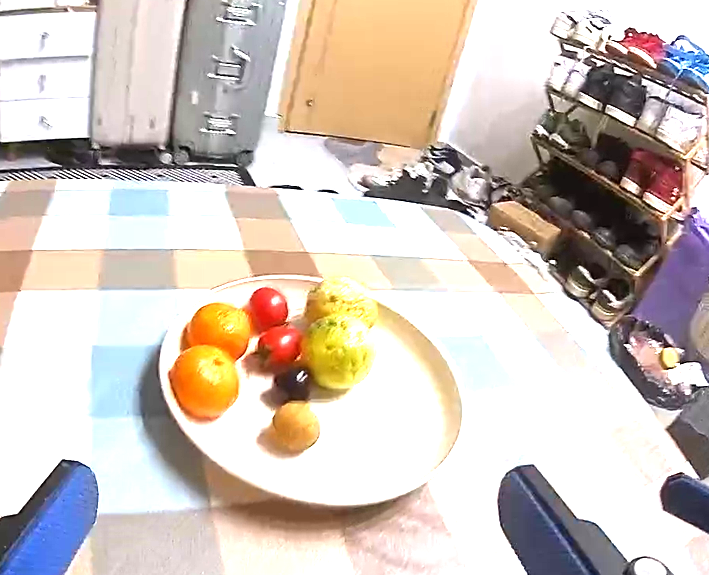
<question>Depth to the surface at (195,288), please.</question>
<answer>Approximately 15.0 in</answer>
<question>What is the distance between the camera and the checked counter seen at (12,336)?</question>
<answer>Approximately 10.9 in</answer>
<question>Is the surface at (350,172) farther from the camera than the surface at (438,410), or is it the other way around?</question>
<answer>The surface at (350,172)</answer>
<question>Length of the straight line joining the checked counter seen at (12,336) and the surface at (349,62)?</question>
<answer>Approximately 91.8 in</answer>
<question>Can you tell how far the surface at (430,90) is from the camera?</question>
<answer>Approximately 100.3 in</answer>
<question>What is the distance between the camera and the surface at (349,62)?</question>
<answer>Approximately 89.5 in</answer>
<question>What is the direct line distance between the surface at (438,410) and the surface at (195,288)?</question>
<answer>Approximately 8.4 in</answer>
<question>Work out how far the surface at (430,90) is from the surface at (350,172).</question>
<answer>Approximately 34.7 in</answer>
